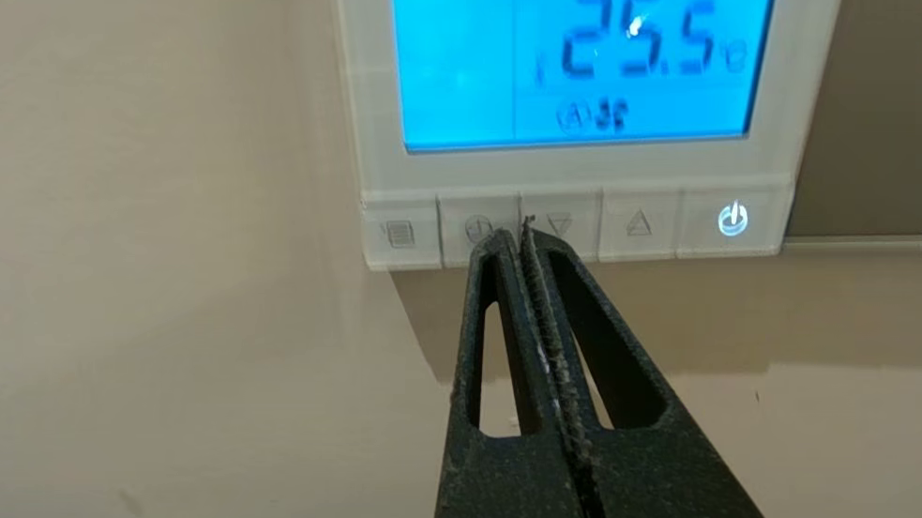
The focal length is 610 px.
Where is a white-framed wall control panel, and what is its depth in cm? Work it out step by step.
Location: (583, 163)
Endpoints: (354, 107), (812, 107)
Apparent size = 812 - 354 = 458 px
Real size ~ 8.0 cm
Distance from the camera = focal length * real size / apparent size = 610 * 8.0 / 458 = 10.7 cm
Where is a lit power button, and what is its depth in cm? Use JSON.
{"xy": [732, 219], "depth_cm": 11.5}
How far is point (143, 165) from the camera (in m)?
0.13
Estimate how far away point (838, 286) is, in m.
0.14
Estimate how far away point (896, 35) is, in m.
0.10
